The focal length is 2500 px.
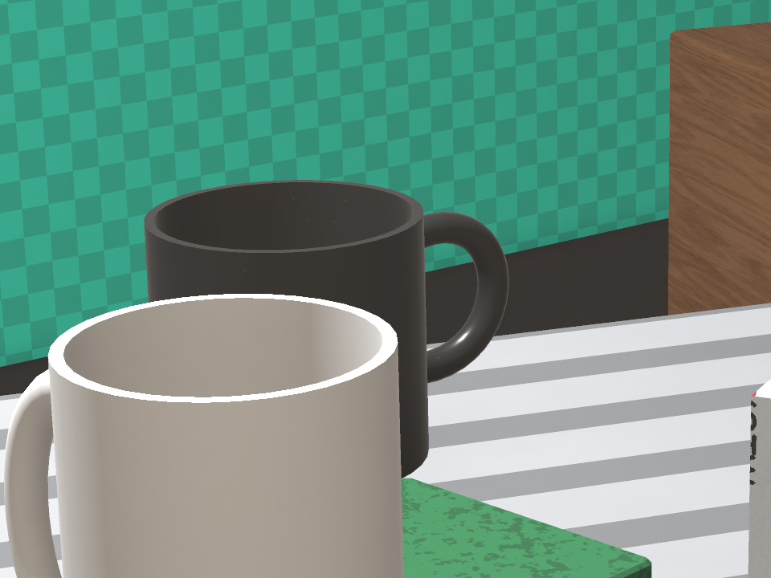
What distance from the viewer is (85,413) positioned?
1.592 feet

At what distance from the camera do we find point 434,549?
628 millimetres

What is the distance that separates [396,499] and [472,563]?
11.6 centimetres

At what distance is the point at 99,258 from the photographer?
3836 mm

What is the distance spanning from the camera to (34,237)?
376.4 cm

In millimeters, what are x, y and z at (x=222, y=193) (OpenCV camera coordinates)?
(-51, -30, 777)

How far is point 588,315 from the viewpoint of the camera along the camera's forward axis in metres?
3.948

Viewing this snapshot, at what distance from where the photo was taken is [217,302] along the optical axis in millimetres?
537

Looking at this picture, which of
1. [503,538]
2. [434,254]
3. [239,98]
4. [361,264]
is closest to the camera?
[503,538]

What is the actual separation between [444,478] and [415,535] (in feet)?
0.349

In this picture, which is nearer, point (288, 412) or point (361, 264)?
point (288, 412)

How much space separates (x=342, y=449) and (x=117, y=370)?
6.7 cm

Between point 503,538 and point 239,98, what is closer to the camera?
point 503,538

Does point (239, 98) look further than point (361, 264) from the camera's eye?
Yes

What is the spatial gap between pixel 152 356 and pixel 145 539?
62 millimetres

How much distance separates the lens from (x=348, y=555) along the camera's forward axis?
0.493 meters

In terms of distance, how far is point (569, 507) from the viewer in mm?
718

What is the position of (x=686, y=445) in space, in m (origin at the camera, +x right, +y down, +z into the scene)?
(0.092, 0.048, 0.763)

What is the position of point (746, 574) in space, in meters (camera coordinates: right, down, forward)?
(0.096, 0.076, 0.669)

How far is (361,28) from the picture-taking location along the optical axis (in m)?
4.019

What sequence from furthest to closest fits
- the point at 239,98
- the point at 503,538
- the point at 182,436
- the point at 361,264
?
the point at 239,98, the point at 361,264, the point at 503,538, the point at 182,436

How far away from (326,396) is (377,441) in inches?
0.78

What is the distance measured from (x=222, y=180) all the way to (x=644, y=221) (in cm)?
89.5
